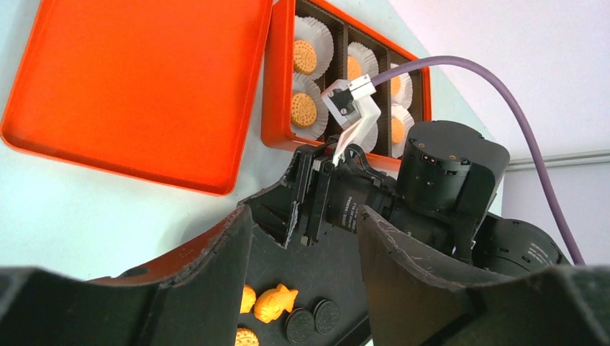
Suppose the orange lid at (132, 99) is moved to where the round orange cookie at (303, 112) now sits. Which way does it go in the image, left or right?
right
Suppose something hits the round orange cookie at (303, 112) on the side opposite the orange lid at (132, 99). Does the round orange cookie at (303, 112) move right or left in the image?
left
